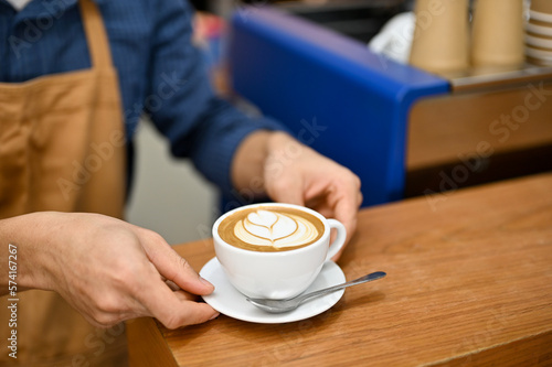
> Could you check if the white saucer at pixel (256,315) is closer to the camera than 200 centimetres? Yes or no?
yes
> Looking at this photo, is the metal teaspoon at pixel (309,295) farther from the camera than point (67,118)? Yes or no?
no
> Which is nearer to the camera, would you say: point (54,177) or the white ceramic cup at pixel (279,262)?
the white ceramic cup at pixel (279,262)
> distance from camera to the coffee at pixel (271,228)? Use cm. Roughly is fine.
90 centimetres
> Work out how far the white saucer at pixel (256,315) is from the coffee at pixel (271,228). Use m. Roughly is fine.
0.09 metres
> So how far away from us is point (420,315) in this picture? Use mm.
892 millimetres
